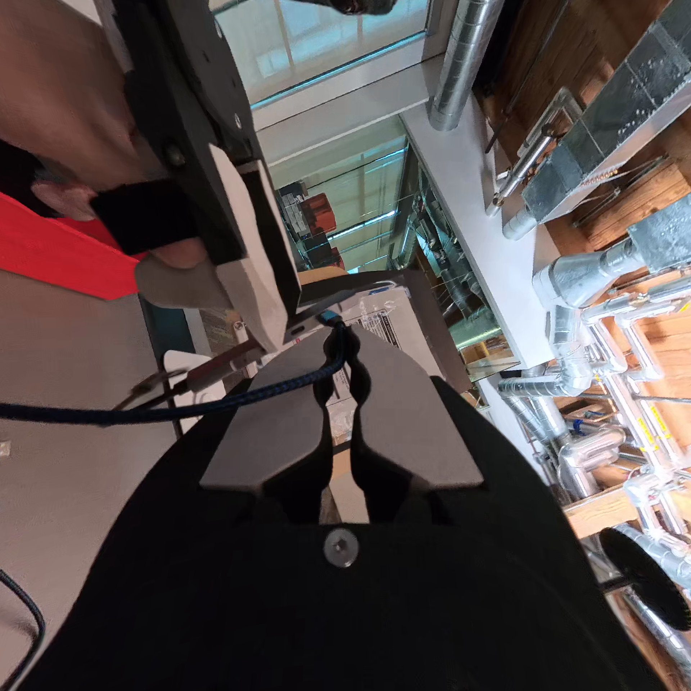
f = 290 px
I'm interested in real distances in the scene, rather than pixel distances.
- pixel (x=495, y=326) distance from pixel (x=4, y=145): 420.2 cm
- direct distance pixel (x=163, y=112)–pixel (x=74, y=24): 4.9 cm
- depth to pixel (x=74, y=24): 9.6 cm
